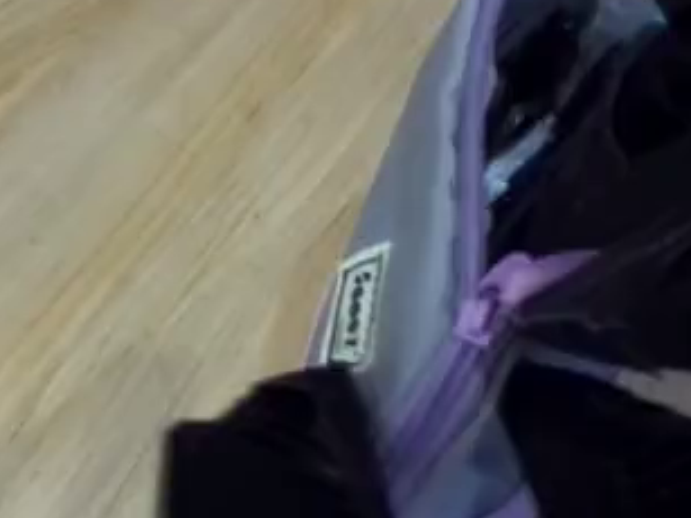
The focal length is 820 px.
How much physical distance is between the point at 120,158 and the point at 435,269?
157 millimetres

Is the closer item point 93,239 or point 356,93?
point 93,239

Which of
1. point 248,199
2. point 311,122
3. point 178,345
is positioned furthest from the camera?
point 311,122

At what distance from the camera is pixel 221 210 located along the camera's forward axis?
0.31 meters

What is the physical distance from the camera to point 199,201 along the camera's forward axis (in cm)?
30.6

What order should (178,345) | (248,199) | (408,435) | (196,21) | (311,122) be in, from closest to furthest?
1. (408,435)
2. (178,345)
3. (248,199)
4. (311,122)
5. (196,21)

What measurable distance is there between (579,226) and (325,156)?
170 mm

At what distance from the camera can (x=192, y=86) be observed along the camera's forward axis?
13.19 inches

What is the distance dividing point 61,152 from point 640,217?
0.23m

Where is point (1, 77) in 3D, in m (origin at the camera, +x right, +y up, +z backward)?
(-0.141, 0.075, -0.328)

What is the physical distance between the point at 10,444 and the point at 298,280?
0.11 metres

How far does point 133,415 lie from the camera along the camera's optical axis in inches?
10.26

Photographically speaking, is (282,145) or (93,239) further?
(282,145)

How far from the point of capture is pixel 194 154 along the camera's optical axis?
318 millimetres

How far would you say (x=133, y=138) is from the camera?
0.32m

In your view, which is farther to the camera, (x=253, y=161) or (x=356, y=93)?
(x=356, y=93)

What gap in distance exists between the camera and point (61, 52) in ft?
1.11

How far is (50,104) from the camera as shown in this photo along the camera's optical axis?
0.32 m

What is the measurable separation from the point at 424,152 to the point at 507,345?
63mm

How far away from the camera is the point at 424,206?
8.59 inches

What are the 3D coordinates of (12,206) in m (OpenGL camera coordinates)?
(-0.125, 0.020, -0.297)

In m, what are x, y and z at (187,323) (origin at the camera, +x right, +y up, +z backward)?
(-0.055, -0.022, -0.280)

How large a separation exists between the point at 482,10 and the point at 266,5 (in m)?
0.15
